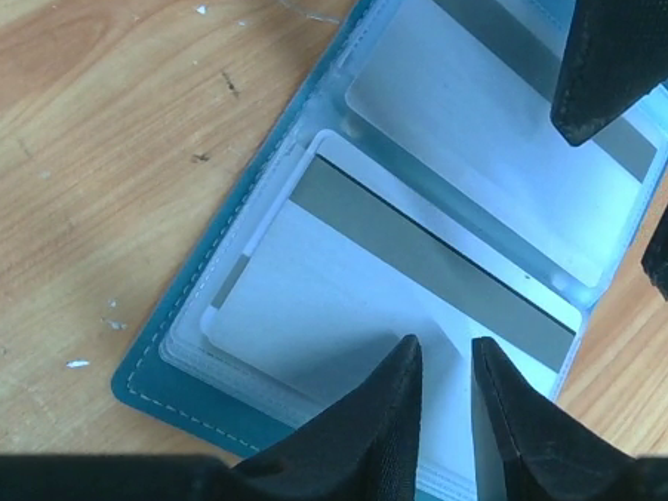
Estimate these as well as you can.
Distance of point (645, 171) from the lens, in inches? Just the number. 7.0
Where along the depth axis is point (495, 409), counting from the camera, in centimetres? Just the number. 9.6
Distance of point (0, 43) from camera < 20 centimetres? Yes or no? yes
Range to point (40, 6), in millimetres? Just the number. 145
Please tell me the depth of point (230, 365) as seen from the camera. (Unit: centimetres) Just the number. 14.0
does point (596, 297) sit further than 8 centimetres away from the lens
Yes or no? yes
